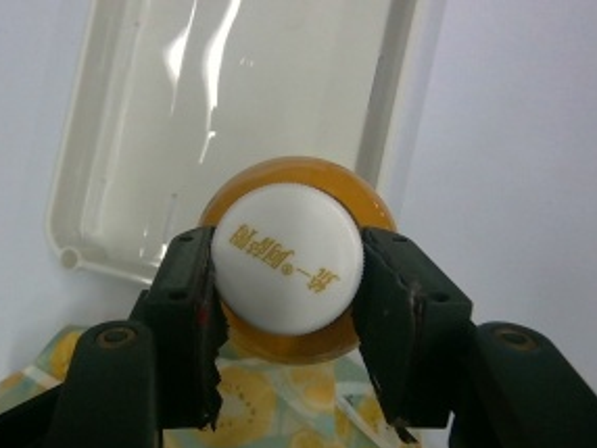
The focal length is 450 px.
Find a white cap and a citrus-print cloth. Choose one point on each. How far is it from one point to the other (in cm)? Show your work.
White cap: at (287, 246), depth ~ 9.4 cm
Citrus-print cloth: at (303, 442), depth ~ 24.0 cm
Gap in the image plane ~ 10.5 cm
Depth gap = 24.0 - 9.4 = 14.6 cm
Straight-line distance = sqrt(gap in the image plane**2 + depth gap**2) = sqrt(10.5**2 + 14.6**2) = 18.0 cm
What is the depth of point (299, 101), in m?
0.30
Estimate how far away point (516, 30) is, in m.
0.28
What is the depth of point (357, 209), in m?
0.12
